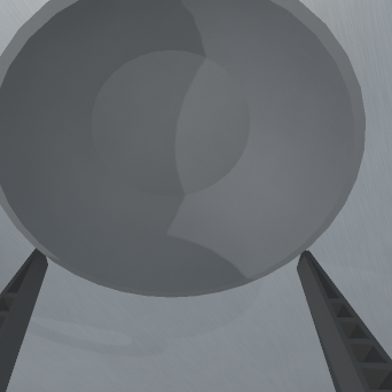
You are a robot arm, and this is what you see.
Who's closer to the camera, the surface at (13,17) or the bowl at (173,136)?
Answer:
the surface at (13,17)
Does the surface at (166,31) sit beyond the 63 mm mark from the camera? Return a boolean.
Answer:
true
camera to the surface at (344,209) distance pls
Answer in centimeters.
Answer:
17.7 cm
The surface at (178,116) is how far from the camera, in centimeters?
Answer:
13.9 cm
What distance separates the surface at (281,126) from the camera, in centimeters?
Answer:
13.6 cm
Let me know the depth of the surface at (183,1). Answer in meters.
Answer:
0.101 m
